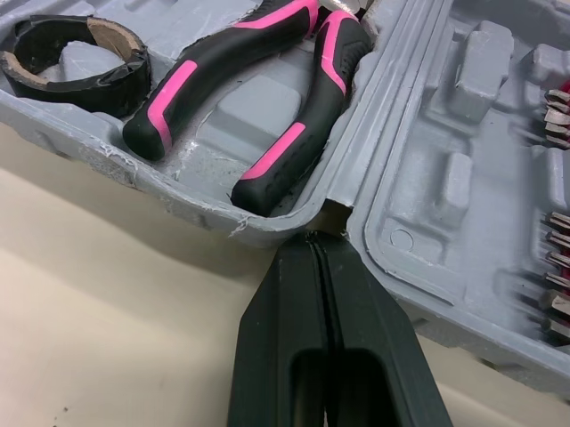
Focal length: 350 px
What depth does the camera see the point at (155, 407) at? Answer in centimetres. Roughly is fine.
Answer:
8 centimetres
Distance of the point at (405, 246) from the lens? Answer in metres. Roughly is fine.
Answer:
0.11 metres
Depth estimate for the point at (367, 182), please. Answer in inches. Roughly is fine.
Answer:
4 inches
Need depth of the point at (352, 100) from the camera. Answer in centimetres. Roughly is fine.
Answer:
12 centimetres
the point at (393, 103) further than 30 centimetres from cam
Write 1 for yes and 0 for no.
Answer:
0
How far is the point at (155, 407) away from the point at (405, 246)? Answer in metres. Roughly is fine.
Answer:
0.08 metres
